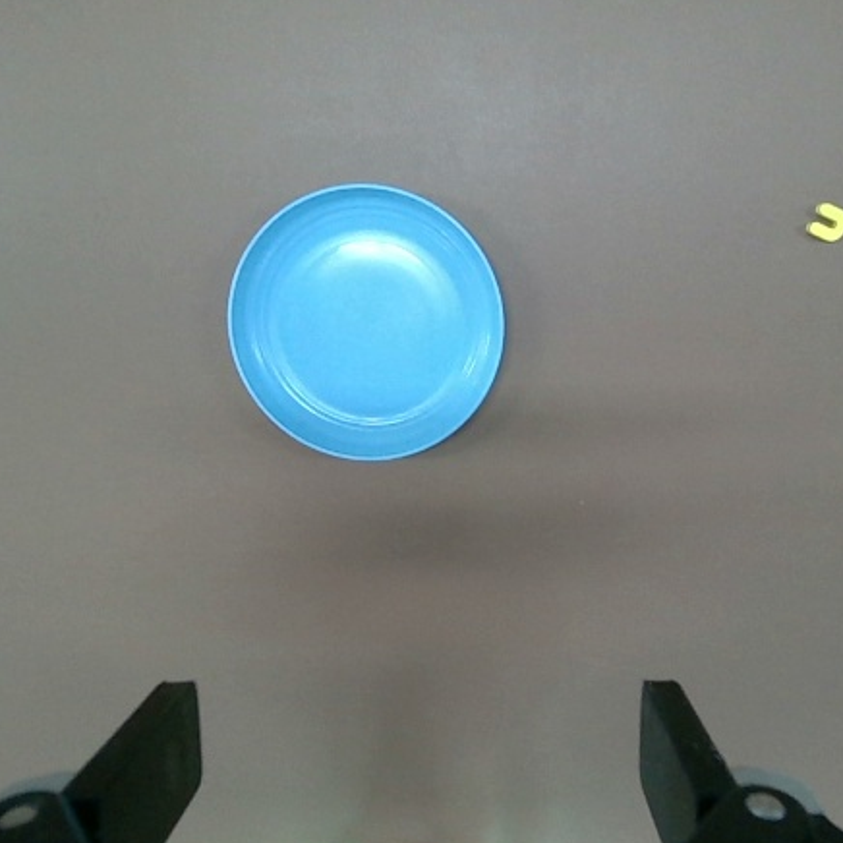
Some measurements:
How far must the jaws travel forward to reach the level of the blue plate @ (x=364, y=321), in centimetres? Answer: 39.4 centimetres.
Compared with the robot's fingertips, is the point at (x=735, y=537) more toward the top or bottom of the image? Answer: Top.
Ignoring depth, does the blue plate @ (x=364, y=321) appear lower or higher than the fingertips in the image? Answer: Higher.
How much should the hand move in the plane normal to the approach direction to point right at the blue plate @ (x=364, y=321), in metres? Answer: Left by 0.068 metres and up by 0.096 metres.
